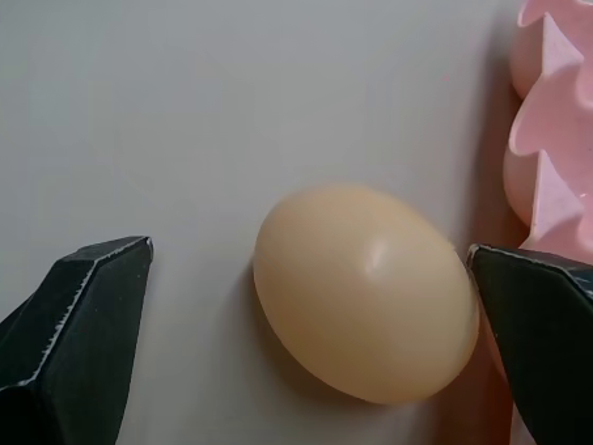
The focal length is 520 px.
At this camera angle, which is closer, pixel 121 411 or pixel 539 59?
pixel 121 411

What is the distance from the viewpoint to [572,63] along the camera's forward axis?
12.8 cm

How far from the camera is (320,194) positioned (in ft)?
0.33

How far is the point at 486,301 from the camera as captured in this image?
9.8cm

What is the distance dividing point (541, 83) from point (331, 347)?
8.5 cm

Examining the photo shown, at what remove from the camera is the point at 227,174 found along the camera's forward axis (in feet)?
0.40

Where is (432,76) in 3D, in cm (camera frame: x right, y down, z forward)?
(4.0, -4.3, 15.4)

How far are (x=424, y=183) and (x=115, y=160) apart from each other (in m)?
0.08

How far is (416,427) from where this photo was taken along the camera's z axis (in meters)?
0.11

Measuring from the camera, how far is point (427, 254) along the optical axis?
0.10 m

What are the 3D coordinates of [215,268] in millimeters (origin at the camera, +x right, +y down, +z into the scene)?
(-17, 10, 111)

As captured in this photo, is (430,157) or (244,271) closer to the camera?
(244,271)

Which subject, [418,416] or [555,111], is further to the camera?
[555,111]

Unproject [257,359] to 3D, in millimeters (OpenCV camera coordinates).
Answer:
(-8, 28, 107)

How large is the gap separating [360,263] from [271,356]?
0.100ft

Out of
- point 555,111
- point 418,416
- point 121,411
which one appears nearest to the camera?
point 121,411

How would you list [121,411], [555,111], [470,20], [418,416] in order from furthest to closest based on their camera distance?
[470,20]
[555,111]
[418,416]
[121,411]

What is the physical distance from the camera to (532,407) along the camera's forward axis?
80 mm

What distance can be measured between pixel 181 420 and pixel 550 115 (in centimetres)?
11.3

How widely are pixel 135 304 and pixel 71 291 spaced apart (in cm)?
2.1

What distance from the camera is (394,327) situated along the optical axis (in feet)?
0.29

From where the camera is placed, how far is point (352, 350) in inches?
3.50

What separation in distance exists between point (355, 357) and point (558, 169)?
8.7 centimetres
